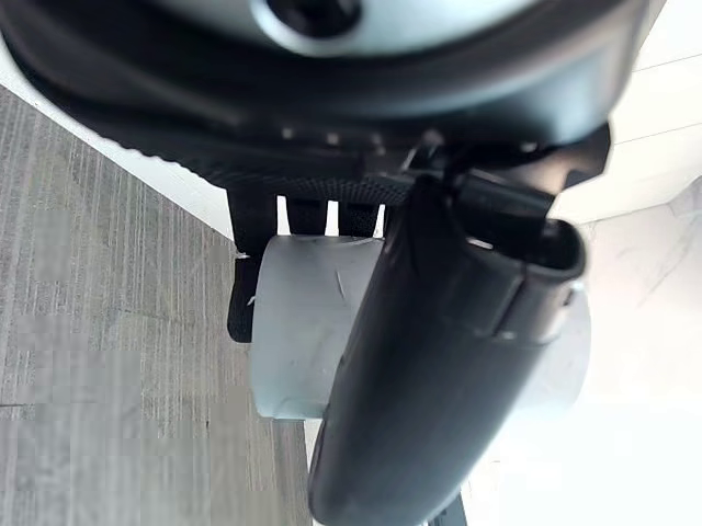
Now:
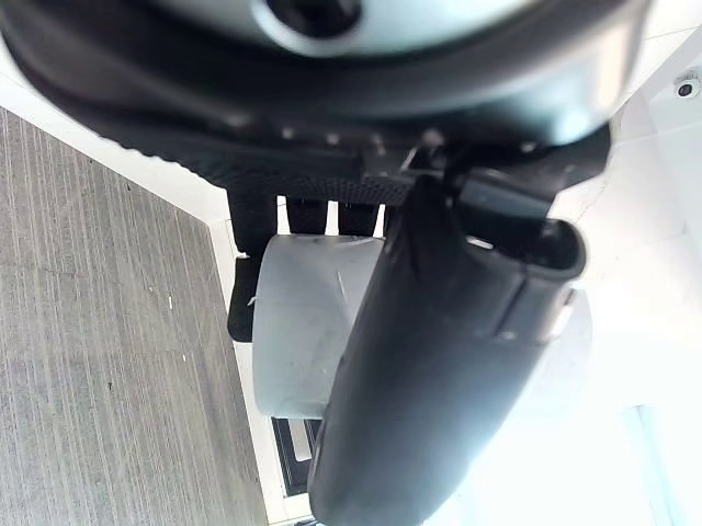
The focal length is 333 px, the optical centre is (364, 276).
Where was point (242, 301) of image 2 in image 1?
on the gripper
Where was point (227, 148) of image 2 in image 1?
on the gripper
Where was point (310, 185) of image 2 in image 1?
on the gripper
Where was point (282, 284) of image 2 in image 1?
moved
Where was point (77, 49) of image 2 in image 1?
on the gripper
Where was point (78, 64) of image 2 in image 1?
on the gripper
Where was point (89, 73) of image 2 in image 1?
on the gripper
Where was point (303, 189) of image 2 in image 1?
on the gripper
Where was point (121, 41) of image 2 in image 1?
on the gripper
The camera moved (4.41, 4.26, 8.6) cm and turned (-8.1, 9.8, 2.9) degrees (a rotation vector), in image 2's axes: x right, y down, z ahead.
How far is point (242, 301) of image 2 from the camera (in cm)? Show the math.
Same point in image 1: it moves with the camera, so can't triangulate
Depth ≈ 14.2 cm
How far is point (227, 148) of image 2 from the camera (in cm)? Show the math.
Same point in image 1: it moves with the camera, so can't triangulate
Depth ≈ 5.0 cm
